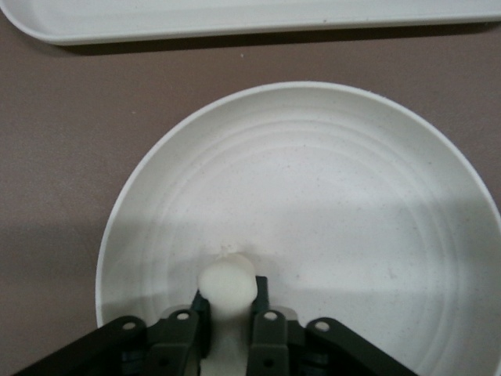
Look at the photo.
[INFO] grip width for the bun (cm): 2.3
[INFO] the bun compared to the plate, nearer: bun
